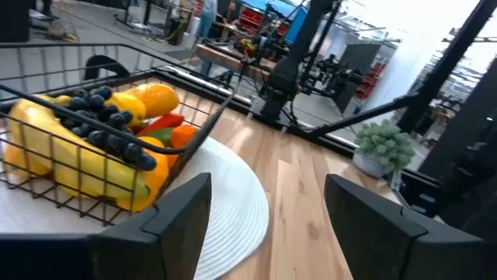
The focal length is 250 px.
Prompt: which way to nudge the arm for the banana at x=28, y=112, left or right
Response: left

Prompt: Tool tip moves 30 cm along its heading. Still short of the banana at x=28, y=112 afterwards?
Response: no

